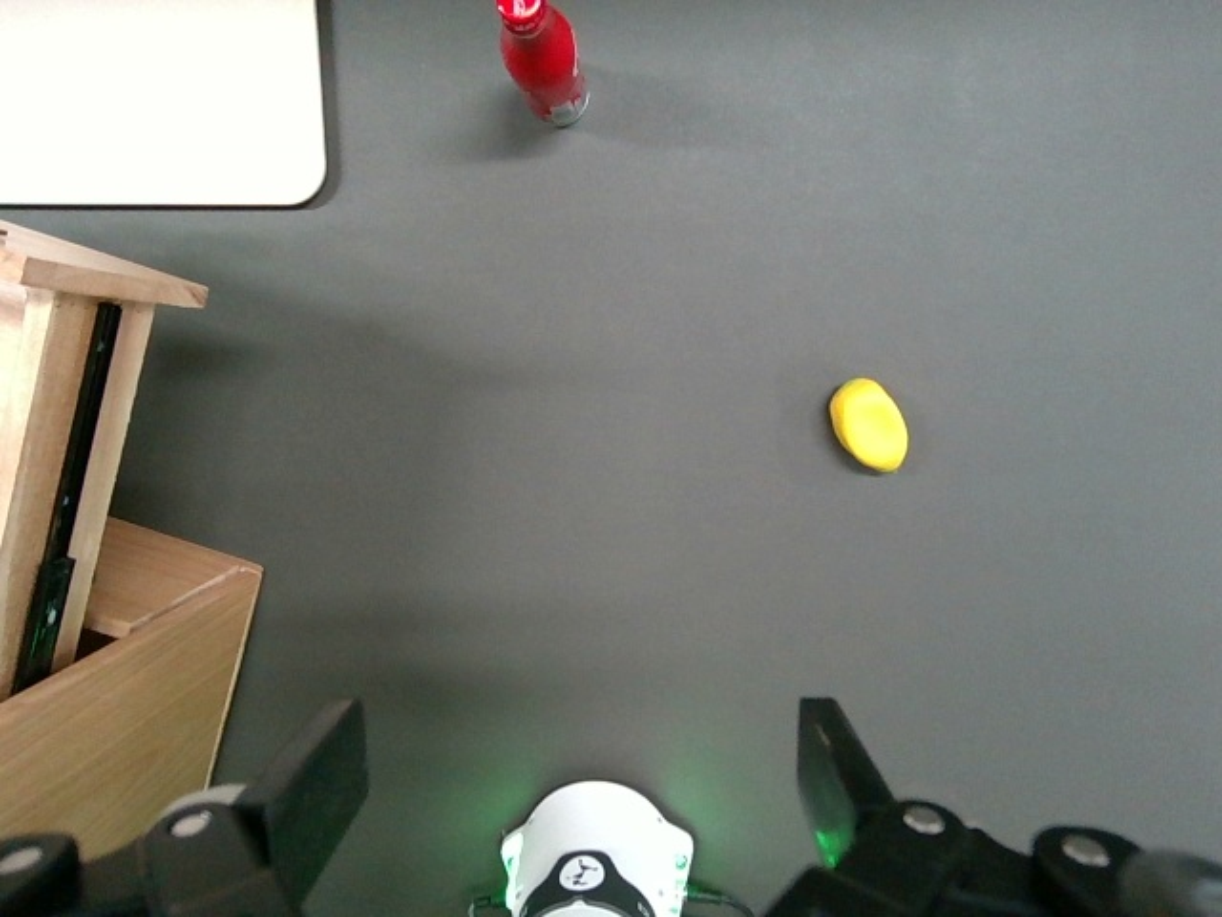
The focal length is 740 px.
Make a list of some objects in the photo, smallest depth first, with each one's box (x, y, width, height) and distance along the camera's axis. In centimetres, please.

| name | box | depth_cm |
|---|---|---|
| red bottle | [496, 0, 92, 128] | 46.2 |
| white rectangular board | [0, 0, 327, 206] | 60.9 |
| yellow lemon | [829, 378, 80, 94] | 61.7 |

